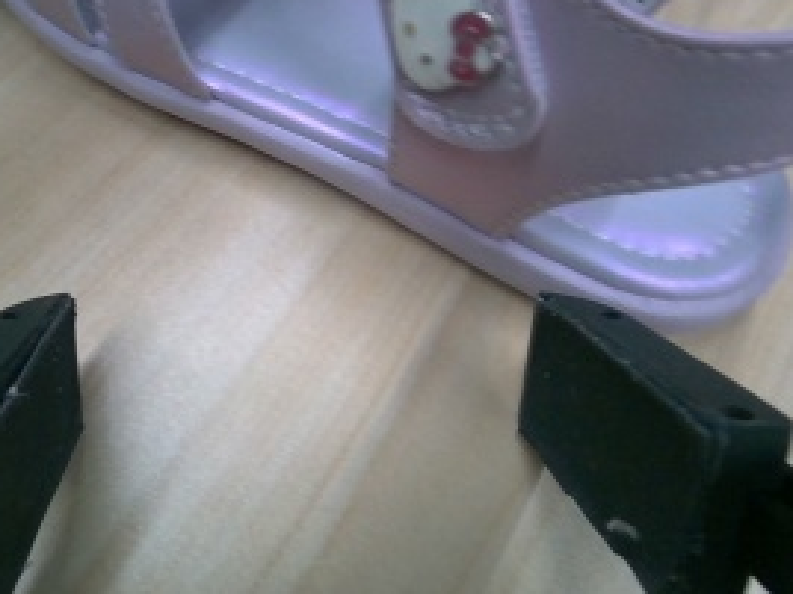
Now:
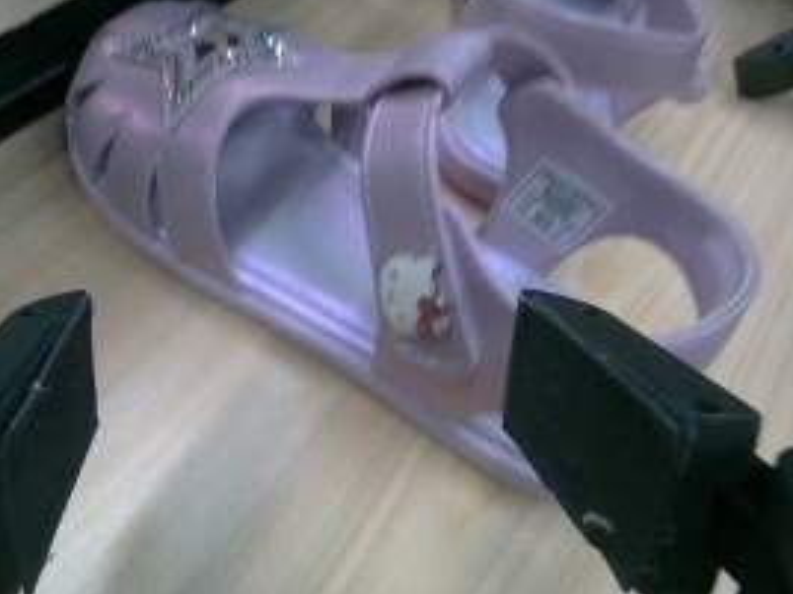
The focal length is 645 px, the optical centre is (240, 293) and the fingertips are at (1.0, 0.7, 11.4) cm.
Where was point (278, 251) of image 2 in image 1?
[256, 47]
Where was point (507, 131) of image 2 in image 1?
out of view
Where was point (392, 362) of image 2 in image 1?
[413, 154]
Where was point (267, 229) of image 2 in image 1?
[240, 20]
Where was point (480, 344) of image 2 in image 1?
[549, 84]
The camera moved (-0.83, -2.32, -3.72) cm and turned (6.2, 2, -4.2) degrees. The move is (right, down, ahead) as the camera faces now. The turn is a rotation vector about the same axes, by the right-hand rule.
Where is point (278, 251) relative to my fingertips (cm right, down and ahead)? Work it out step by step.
Match in image 1: (256, 47)
Lens distortion: small
Corrected for the turn = (256, 47) rotated by (-6.2, -2, 4.2) degrees = (248, 125)
Disparity in y = 125 − 251 = -126 px
Pixels from centre = 125 − 293 = -168 px
Depth = (focal length × move down − pixels from centre × move ahead) / disparity = (645 × (-2.32) − (-168) × (-3.72)) / (-126) = (-1496.4 − 624.96) / (-126) = -2121.36 / (-126) = 16.8 cm
Right of the camera = (x − centre x) × depth / focal length = (278 − 240) × 16.8 / 645 = 1.0 cm
Down from the camera = (y − centre y) × depth / focal length = (251 − 293) × 16.8 / 645 = -1.1 cm
Offset = (right, down, depth) − fingertips = (1.0, -1.1, 16.8) − (1.0, 0.7, 11.4) = (0.0, -1.8, 5.4) cm
Between the fingers? no
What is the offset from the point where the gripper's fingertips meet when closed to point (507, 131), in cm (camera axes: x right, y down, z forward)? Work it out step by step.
Match in image 1: out of view, so can't triangulate
Estimated depth ≈ 15.0 cm
Right of the camera = (x − centre x) × depth / focal length = (507 − 240) × 15.0 / 645 = 6.2 cm
Down from the camera = (y − centre y) × depth / focal length = (131 − 293) × 15.0 / 645 = -3.8 cm
Offset = (right, down, depth) − fingertips = (6.2, -3.8, 15.0) − (1.0, 0.7, 11.4) = (5.2, -4.5, 3.6) cm
Between the fingers? no
